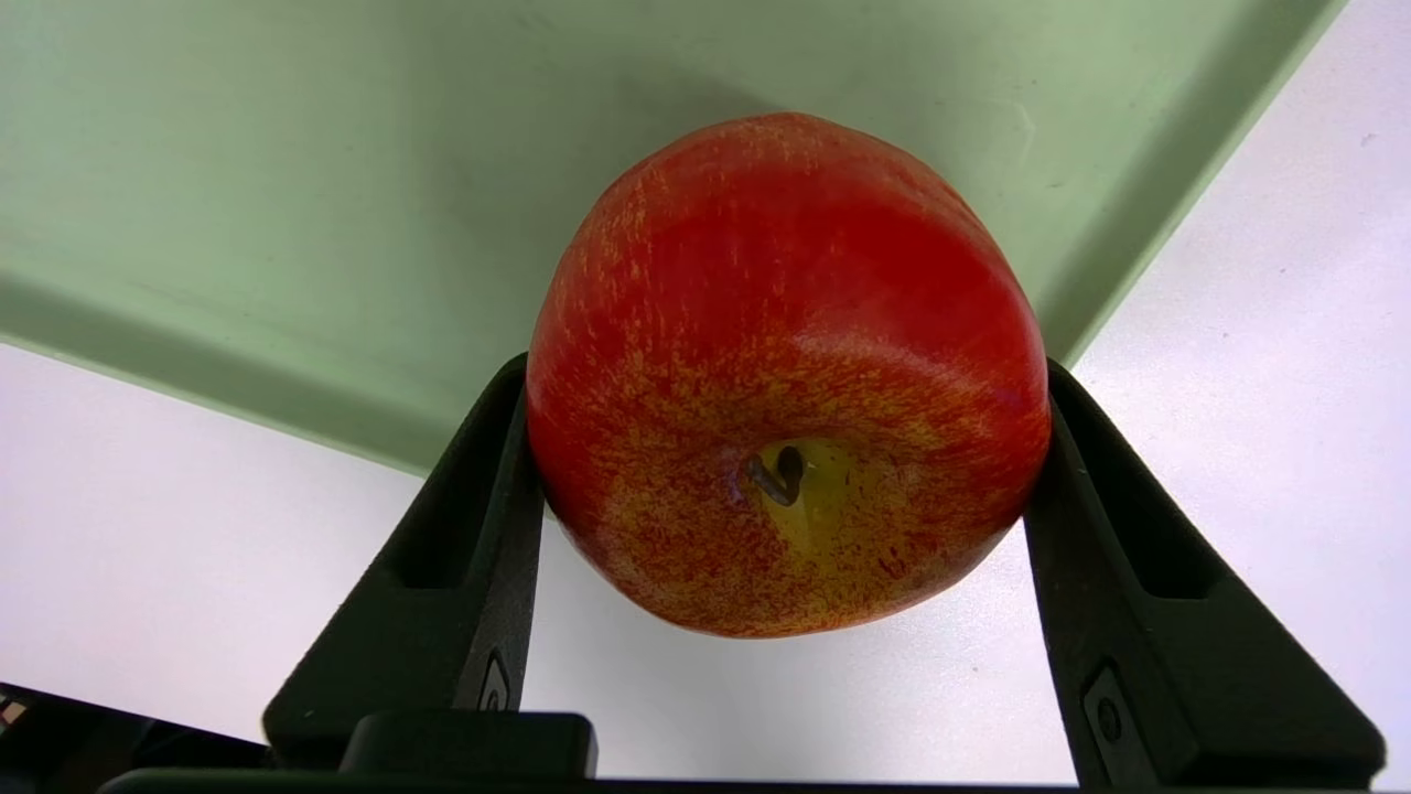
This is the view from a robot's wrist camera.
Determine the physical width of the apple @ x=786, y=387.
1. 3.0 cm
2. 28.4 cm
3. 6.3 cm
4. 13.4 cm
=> 3
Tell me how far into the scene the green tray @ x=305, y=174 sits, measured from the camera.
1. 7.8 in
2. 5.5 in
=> 2
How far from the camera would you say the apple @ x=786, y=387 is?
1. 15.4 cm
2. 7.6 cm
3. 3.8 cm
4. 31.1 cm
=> 2
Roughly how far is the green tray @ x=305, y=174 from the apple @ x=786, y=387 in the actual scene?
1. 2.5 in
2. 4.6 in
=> 2
